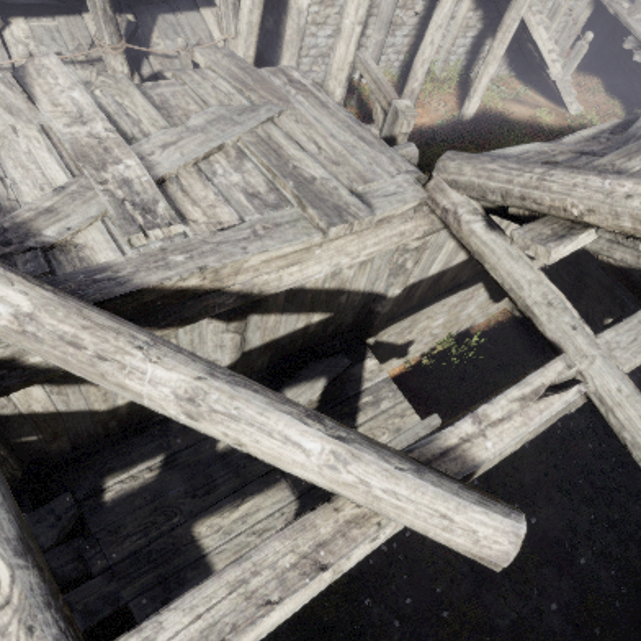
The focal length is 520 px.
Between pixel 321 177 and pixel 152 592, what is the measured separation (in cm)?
465

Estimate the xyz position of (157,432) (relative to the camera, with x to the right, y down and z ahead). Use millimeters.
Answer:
(-1948, 1386, 6632)

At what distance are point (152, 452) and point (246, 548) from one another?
5.28 feet

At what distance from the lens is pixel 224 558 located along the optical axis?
5948 mm

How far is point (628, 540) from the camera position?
9227mm

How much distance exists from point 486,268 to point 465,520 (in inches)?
110

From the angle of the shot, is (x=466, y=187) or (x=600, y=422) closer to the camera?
(x=466, y=187)

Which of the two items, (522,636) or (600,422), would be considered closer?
(522,636)

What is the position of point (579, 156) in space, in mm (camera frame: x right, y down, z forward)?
(3117, -1964, 6043)

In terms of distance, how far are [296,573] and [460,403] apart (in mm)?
7886

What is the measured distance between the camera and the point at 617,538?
9.23 m

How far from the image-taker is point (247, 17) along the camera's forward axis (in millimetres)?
10762

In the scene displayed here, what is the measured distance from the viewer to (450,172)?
5.35 meters

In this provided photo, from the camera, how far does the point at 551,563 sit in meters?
8.91

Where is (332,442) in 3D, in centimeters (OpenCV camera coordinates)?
(9, 79, 334)

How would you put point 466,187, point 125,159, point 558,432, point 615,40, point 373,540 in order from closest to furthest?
point 373,540 < point 125,159 < point 466,187 < point 558,432 < point 615,40

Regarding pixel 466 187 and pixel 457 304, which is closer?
pixel 466 187

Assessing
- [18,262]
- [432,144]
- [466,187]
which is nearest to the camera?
[18,262]

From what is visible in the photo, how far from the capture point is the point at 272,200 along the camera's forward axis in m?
4.93

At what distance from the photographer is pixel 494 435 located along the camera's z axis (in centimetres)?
398

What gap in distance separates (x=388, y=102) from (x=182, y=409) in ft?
20.1

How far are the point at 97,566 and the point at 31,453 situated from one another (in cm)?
137

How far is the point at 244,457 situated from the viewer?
654cm
